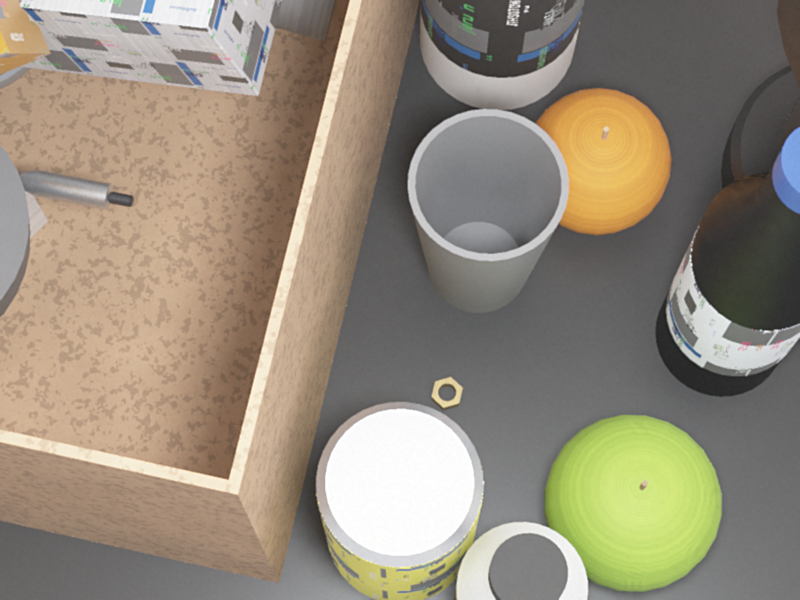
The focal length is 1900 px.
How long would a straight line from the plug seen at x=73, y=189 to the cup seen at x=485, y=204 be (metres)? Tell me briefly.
Roughly 0.188 m.
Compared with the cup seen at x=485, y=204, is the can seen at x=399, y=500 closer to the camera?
Yes.
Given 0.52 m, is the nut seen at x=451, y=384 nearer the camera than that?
No.
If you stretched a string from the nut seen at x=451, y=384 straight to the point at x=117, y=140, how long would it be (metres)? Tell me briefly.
Roughly 0.201 m in a straight line.
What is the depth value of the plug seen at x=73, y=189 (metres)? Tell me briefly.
That's 0.844 m.
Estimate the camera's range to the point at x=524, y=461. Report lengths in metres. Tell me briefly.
It's 0.870 m away.
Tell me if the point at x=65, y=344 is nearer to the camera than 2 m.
Yes.
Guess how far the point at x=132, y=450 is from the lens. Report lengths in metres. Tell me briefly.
0.869 m or so.
